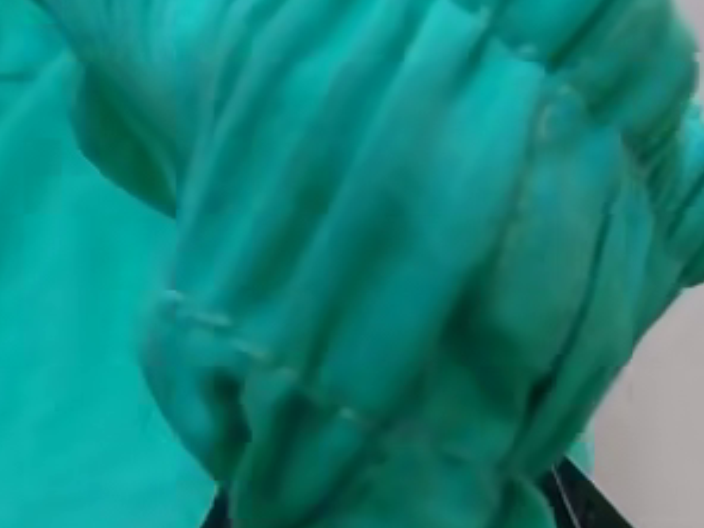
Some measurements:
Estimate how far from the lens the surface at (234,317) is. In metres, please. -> about 0.064 m
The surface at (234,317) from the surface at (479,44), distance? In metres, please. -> about 0.025 m
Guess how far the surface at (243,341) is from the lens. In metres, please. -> about 0.063 m
